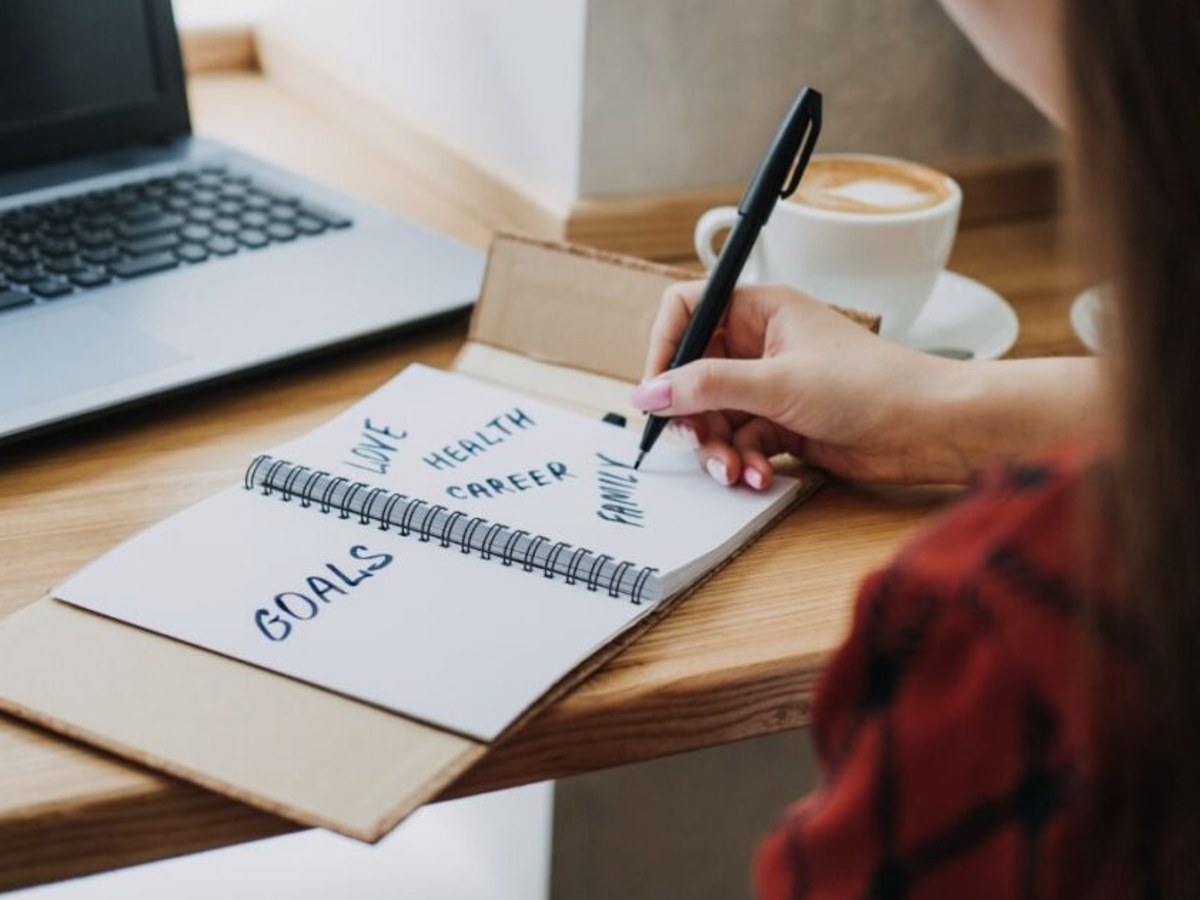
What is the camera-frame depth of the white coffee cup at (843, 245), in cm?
79.1
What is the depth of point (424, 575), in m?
0.606
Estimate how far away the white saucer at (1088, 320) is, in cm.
84.9
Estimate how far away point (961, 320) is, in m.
0.847
